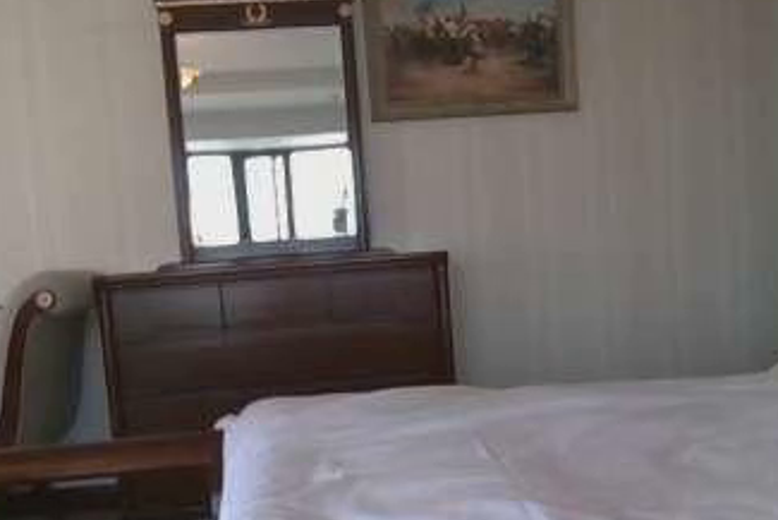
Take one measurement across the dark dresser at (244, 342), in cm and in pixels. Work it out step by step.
True size ≈ 113.5 cm
Edges: (106, 355), (452, 325)
Size in pixels = √((452 − 106)² + (355 − 325)²) = 347 px
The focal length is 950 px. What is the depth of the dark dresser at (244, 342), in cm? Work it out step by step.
Distance = focal length × true size ÷ size in pixels = 950 × 113.5 ÷ 347 = 310.7 cm
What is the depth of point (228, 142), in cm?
346.1
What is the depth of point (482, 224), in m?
3.661
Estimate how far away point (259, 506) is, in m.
1.043
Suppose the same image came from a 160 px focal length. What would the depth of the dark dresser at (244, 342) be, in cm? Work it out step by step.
Distance = focal length × true size ÷ size in pixels = 160 × 113.5 ÷ 347 = 52.3 cm
